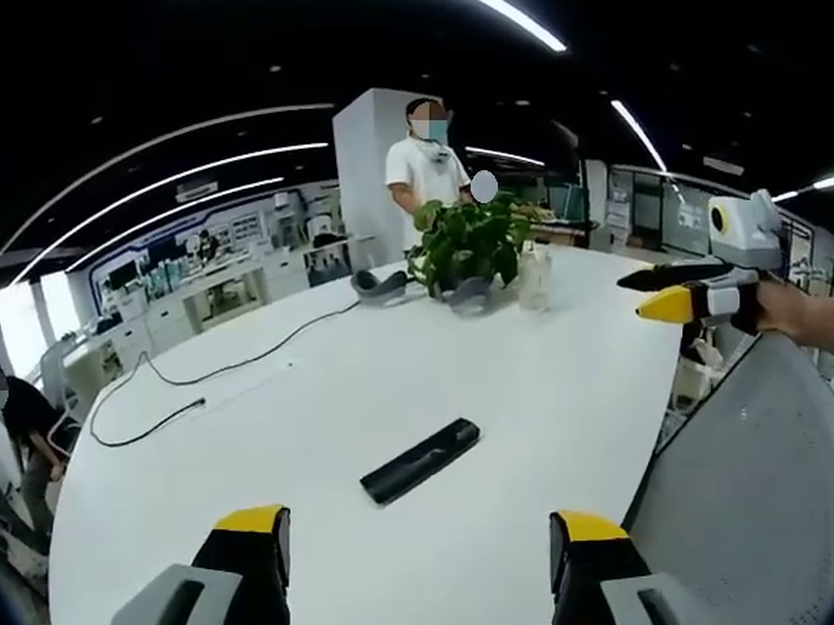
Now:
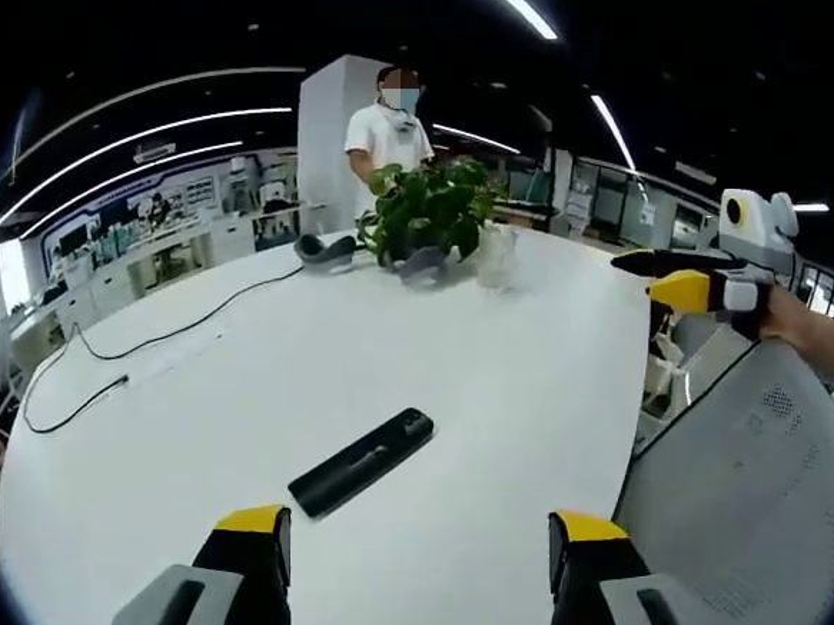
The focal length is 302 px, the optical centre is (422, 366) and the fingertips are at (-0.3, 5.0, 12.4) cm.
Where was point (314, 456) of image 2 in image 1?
[381, 459]
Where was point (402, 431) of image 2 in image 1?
[454, 436]
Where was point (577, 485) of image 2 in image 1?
[599, 482]
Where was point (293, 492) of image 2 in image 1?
[365, 484]
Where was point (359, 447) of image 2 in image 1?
[417, 450]
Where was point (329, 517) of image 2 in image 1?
[391, 504]
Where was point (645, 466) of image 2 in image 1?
[664, 464]
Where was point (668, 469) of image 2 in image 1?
[686, 466]
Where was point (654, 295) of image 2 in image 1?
[644, 314]
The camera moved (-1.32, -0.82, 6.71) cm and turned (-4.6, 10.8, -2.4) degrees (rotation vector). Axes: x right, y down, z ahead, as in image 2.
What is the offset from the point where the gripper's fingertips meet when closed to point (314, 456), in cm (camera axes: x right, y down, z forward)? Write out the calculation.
Same point in image 1: (381, 459)
Lens distortion: too large to triangulate
Estimated depth ≈ 26.7 cm
Right of the camera ≈ -10.4 cm
Down from the camera ≈ 8.6 cm
Offset = (right, down, depth) − fingertips = (-10.4, 8.6, 26.7) − (-0.3, 5.0, 12.4) = (-10.1, 3.6, 14.3) cm
Is that point where the fingertips would close? no
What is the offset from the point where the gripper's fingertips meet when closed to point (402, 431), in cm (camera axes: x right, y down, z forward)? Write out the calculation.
Same point in image 1: (454, 436)
Lens distortion: small
Corrected for the turn = (454, 436) rotated by (4.6, -10.8, 2.4) degrees = (394, 411)
Shift in y = 411 − 431 = -20 px
Pixels from centre = 411 − 366 = 45 px
Depth = (focal length × move down − pixels from centre × move ahead) / shift = (302 × (-0.82) − 45 × 6.71) / (-20) = (-247.64 − 301.95) / (-20) = -549.59 / (-20) = 27.5 cm
Right of the camera = (x − centre x) × depth / focal length = (402 − 422) × 27.5 / 302 = -1.8 cm
Down from the camera = (y − centre y) × depth / focal length = (431 − 366) × 27.5 / 302 = 5.9 cm
Offset = (right, down, depth) − fingertips = (-1.8, 5.9, 27.5) − (-0.3, 5.0, 12.4) = (-1.5, 0.9, 15.1) cm
Is that point where the fingertips would close? no
